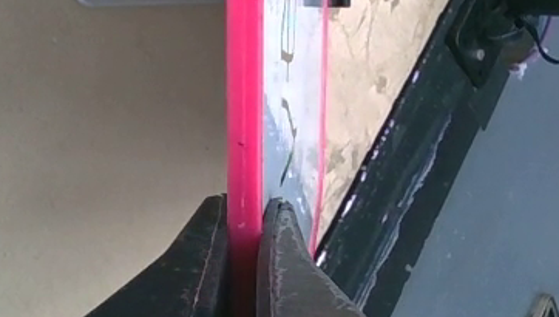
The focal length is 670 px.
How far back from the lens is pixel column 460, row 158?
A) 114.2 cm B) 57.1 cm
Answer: B
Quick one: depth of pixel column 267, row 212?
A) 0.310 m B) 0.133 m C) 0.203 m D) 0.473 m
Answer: B
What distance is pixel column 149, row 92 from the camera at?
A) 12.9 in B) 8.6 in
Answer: A
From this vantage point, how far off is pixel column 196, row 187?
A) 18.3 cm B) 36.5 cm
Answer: B
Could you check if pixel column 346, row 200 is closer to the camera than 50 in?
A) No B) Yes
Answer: B
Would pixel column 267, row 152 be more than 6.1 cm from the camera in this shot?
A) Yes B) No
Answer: A
